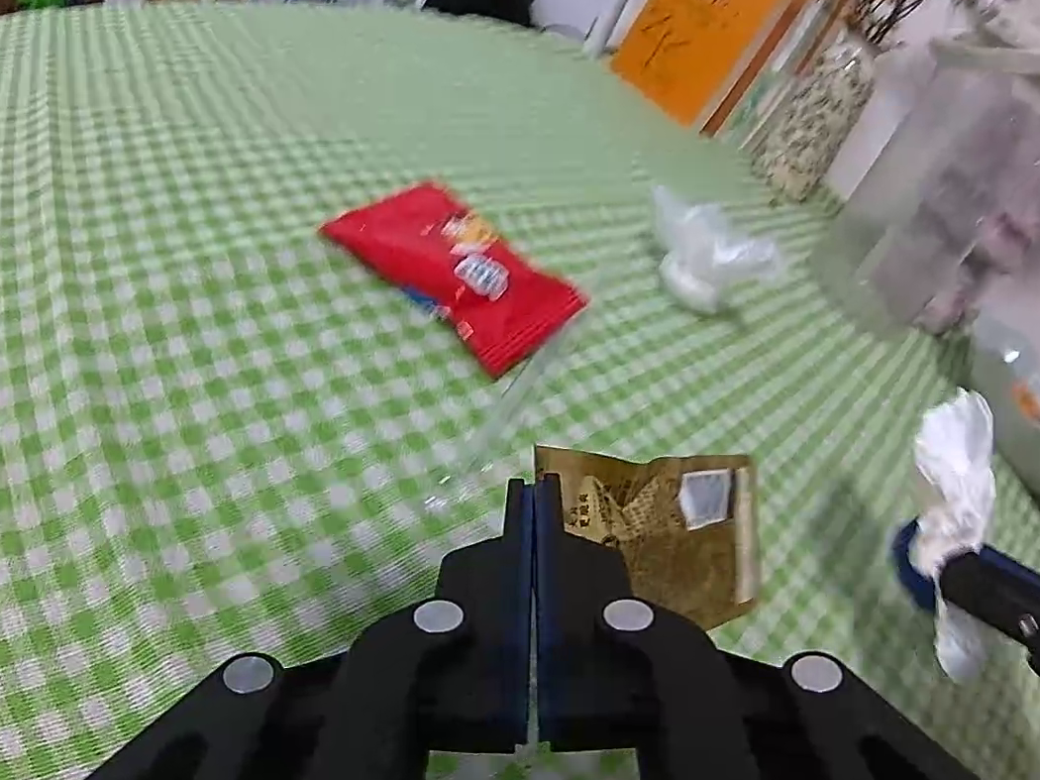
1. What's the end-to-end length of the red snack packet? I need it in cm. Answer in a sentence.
A ruler laid along the red snack packet would read about 10.0 cm.
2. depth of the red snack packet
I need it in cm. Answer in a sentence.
The depth of the red snack packet is 25.2 cm.
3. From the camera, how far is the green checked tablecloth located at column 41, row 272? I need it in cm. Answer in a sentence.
From where the picture was taken, the green checked tablecloth is about 19.8 cm away.
